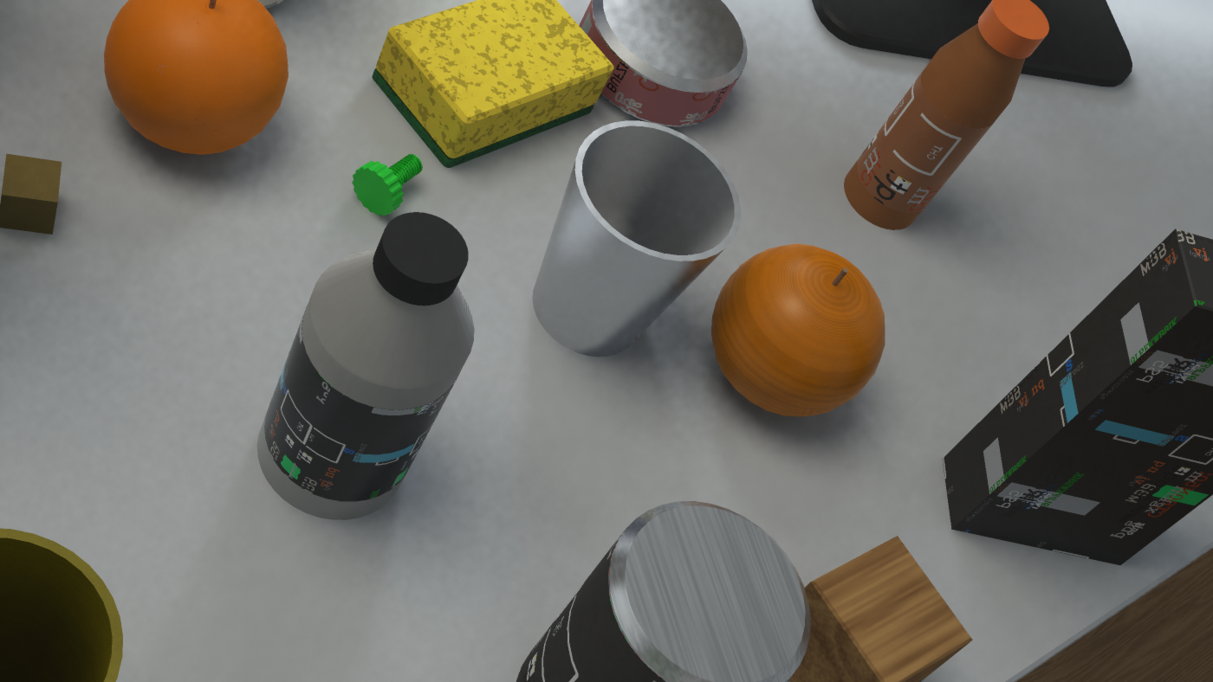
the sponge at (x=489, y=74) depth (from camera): 76.2 cm
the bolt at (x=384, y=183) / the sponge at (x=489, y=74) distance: 8.2 cm
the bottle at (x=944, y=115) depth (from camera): 79.1 cm
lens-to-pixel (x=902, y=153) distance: 81.7 cm
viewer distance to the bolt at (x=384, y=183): 71.9 cm
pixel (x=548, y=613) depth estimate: 65.2 cm
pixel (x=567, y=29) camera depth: 79.9 cm
